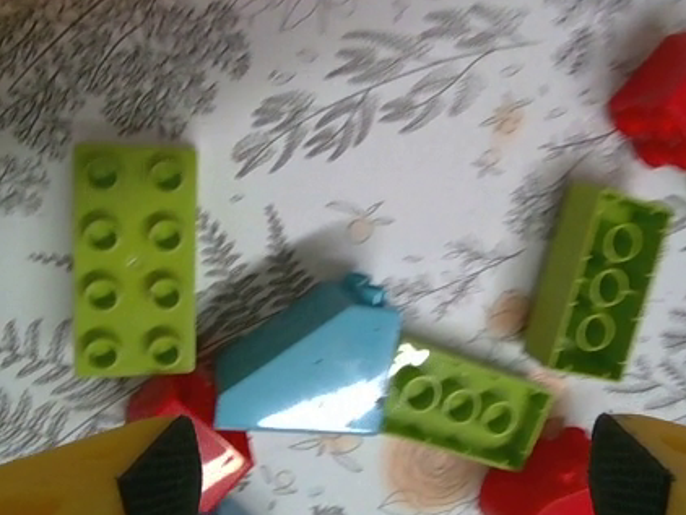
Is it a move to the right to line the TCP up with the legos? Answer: No.
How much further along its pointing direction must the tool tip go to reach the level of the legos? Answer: 7.8 cm.
